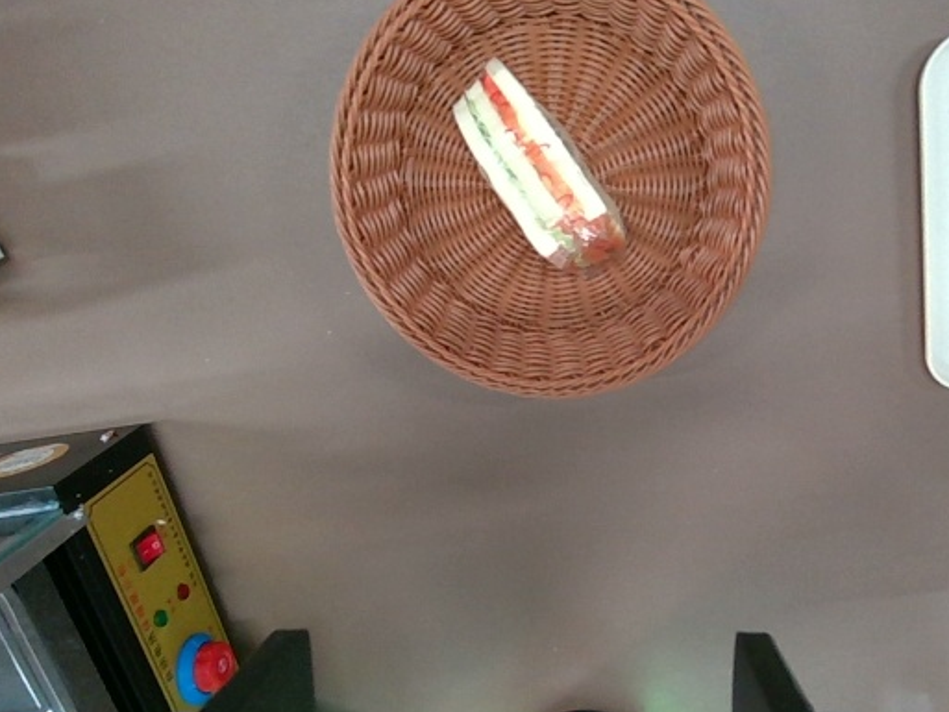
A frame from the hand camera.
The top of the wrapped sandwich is 12.8 centimeters above the tabletop.
